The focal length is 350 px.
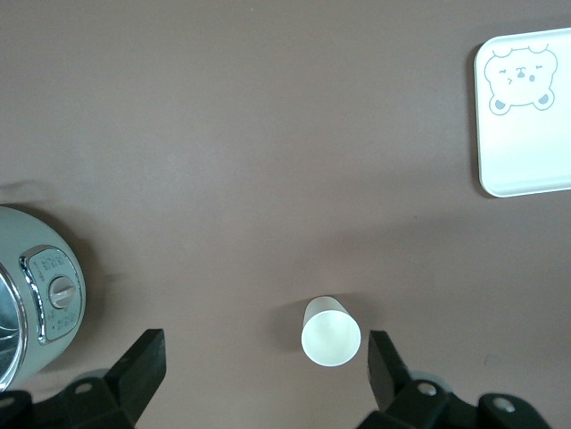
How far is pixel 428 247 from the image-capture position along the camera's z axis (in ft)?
1.696

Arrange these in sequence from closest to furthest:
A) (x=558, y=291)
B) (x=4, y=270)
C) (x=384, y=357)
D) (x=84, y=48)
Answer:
(x=384, y=357)
(x=4, y=270)
(x=84, y=48)
(x=558, y=291)

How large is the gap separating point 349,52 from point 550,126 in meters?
0.308

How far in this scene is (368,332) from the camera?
21.01 inches

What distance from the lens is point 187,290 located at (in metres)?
0.523

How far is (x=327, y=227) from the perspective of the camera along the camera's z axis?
512 millimetres

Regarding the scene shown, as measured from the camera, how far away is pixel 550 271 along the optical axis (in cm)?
52.3

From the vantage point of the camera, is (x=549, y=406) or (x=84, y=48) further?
(x=549, y=406)

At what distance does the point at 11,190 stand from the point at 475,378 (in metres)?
0.762

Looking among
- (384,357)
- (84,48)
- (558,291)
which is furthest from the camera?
(558,291)

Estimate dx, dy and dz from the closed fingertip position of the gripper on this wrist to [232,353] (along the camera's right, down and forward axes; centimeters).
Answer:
(-7.7, 14.8, 37.2)

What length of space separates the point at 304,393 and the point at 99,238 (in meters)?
0.396

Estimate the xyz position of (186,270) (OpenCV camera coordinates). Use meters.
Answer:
(-0.152, 0.078, 0.519)

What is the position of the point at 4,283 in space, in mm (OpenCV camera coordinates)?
(-317, 73, 384)

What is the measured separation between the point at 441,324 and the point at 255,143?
0.395 meters

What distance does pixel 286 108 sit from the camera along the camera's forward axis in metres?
0.490

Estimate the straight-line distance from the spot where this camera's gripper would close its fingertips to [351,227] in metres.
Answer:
0.366

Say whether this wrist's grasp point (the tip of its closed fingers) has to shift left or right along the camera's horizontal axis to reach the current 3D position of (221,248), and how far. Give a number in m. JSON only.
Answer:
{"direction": "left", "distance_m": 0.089}

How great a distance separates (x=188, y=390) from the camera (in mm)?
544

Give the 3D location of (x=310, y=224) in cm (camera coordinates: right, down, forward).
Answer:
(3.2, 0.9, 51.2)

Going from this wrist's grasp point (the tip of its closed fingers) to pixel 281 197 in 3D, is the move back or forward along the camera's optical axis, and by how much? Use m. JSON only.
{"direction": "forward", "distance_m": 0.342}

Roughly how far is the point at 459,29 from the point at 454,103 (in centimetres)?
10.0

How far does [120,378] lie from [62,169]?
0.486 metres

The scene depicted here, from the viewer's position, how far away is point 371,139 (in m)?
0.497

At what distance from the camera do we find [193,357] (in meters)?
0.537

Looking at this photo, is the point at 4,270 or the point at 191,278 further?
the point at 191,278

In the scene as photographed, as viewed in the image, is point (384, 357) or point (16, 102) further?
point (16, 102)
